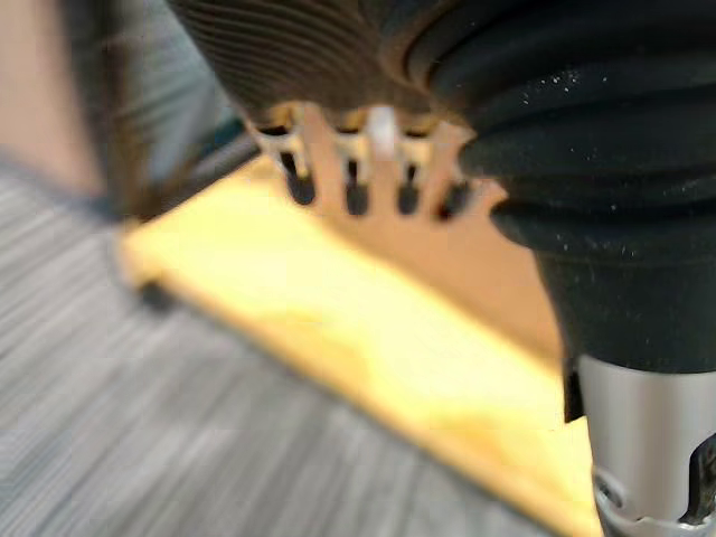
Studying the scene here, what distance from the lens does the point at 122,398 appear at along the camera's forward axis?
39.8 cm

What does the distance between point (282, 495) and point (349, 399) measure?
0.140 metres

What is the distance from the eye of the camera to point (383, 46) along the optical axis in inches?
2.68

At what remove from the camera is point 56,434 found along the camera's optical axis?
1.186ft

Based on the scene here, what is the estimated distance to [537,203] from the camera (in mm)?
66

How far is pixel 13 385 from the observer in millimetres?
370

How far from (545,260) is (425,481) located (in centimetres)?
48.7

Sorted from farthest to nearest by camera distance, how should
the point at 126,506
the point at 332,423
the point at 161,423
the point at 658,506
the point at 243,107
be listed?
1. the point at 332,423
2. the point at 161,423
3. the point at 126,506
4. the point at 243,107
5. the point at 658,506

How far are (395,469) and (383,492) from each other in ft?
0.107

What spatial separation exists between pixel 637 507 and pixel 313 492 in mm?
420

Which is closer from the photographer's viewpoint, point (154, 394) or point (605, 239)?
point (605, 239)

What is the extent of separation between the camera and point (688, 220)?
0.050 m

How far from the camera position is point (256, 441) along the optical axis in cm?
42.2

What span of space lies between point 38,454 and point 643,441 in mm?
513

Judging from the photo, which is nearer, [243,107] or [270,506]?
[243,107]

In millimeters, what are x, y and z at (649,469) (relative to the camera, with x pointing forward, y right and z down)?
(68, 57, 39)

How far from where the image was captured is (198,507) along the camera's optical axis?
1.215ft

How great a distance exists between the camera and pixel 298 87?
0.097 meters

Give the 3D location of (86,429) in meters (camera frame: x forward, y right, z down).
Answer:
(0.373, -0.313, 0.167)

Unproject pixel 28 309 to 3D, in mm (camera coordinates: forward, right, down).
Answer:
(412, -418, 38)

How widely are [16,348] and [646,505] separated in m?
0.567

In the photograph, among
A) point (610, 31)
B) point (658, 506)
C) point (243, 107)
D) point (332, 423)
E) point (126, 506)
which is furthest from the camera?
point (332, 423)

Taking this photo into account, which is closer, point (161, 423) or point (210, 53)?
point (210, 53)
